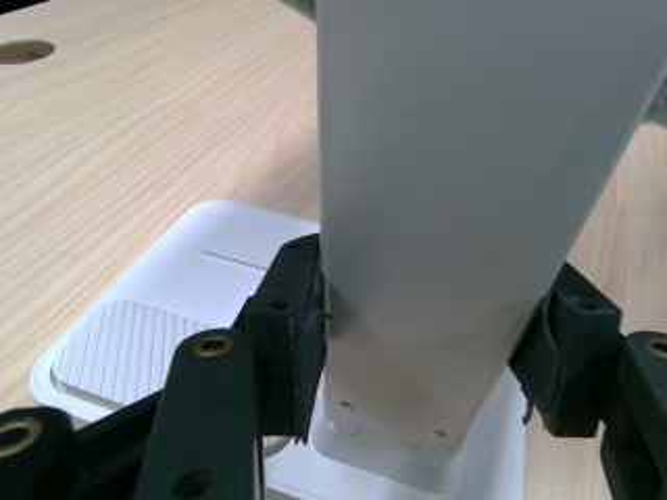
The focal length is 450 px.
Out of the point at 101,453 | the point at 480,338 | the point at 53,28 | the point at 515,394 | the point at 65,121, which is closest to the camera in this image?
the point at 101,453

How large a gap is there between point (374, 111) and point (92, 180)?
0.254 metres

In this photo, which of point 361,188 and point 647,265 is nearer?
point 361,188

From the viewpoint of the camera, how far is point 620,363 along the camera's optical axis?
0.068 meters

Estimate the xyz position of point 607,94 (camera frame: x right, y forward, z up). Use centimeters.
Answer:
(3.3, 5.1, 1.9)

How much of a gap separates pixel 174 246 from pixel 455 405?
0.567 feet

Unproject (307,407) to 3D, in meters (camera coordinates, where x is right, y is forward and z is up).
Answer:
(-0.005, 0.083, -0.029)

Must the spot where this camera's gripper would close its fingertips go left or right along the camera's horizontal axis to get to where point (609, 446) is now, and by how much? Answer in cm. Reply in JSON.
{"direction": "right", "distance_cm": 2.4}

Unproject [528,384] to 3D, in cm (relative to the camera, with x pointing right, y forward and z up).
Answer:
(3.8, 8.5, -2.6)

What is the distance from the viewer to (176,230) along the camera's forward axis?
240 mm

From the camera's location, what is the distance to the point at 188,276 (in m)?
0.219

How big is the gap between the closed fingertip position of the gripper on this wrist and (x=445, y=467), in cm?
8.1

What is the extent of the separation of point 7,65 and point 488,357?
43.3cm

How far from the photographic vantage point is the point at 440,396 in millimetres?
101

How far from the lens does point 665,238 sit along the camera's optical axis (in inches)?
9.50

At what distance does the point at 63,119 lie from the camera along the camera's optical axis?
1.041 ft

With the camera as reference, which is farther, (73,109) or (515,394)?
(73,109)

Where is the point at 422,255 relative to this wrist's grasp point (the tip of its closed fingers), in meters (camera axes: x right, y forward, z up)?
(-0.005, -0.037, 0.007)

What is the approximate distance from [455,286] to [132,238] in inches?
7.92

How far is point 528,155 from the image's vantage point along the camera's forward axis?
59mm

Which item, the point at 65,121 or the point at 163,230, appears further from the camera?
the point at 65,121

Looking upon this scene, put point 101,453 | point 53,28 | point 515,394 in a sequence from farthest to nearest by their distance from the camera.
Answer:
point 53,28
point 515,394
point 101,453

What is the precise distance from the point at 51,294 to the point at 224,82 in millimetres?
214

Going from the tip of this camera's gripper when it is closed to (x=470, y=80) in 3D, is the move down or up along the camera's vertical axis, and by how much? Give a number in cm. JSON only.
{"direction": "up", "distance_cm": 2.9}

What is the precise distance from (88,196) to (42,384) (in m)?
0.115

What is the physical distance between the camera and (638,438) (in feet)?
0.203

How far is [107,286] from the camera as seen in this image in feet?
0.708
